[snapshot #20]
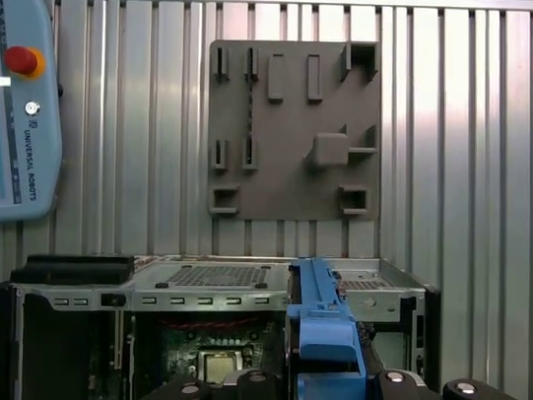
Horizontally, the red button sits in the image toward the left.
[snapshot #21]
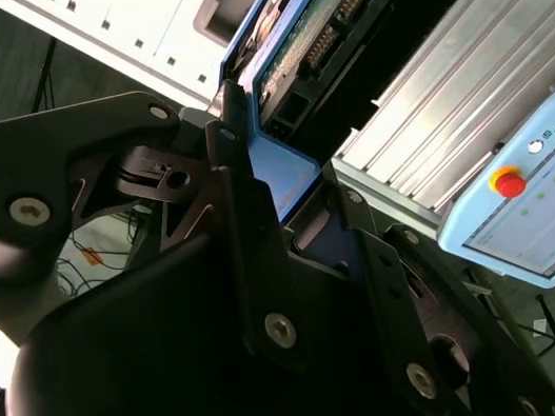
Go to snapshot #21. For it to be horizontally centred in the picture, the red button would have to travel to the left.
